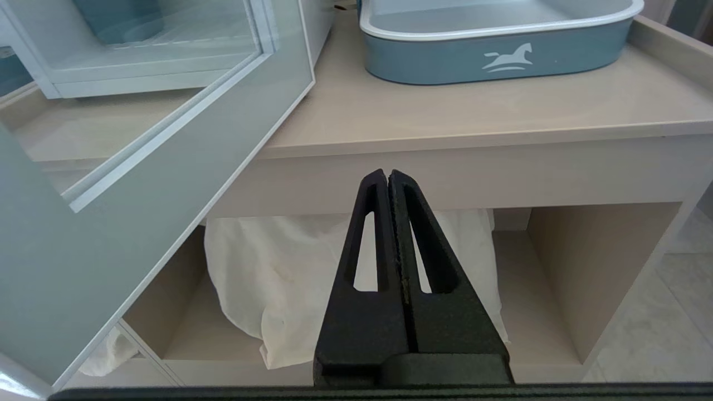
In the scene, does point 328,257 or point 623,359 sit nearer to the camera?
point 328,257

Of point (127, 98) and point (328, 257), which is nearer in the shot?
point (127, 98)

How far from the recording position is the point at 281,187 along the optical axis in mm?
407

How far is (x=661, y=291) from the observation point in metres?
1.136

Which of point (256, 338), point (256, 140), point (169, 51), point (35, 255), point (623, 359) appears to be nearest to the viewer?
point (35, 255)

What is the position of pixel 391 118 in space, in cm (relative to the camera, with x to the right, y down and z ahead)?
(3.8, -8.7, 38.9)

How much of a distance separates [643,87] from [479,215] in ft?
0.904

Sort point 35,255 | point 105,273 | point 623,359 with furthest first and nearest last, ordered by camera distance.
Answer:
point 623,359, point 105,273, point 35,255

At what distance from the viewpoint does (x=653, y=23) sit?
44.6 cm

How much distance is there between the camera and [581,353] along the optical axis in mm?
643

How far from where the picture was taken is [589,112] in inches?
13.98

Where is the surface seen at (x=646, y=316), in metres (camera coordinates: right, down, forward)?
(0.882, 0.355, 1.091)

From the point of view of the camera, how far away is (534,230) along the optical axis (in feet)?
2.734

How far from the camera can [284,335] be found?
2.293 feet

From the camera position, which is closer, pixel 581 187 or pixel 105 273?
pixel 105 273

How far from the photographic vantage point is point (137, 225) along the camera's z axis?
0.218 meters

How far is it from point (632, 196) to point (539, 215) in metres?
0.423

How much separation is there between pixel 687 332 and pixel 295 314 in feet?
3.778

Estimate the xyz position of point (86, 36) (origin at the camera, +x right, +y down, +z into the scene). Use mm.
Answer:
(-393, -237, 527)

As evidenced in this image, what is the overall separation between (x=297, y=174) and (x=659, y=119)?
0.352 metres

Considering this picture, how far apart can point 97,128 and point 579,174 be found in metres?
0.564

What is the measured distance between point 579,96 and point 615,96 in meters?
0.035

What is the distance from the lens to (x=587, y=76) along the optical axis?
420mm
